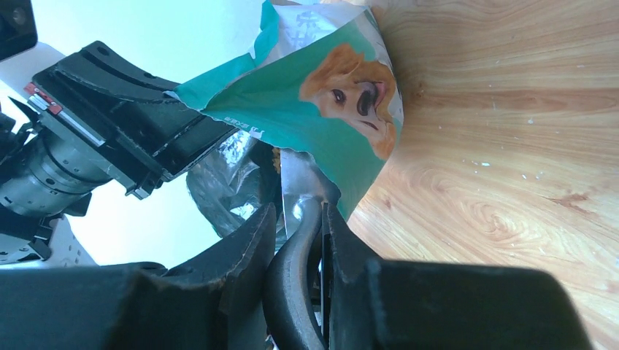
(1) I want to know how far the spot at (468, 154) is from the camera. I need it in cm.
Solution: Roughly 28.7 cm from the viewpoint.
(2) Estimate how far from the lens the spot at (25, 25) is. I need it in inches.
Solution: 7.7 in.
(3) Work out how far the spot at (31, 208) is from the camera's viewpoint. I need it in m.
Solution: Approximately 0.249 m.
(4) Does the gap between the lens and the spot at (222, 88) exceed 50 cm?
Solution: No
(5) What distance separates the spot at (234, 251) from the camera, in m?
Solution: Its depth is about 0.087 m.
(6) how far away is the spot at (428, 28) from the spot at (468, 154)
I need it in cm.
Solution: They're about 14.3 cm apart.
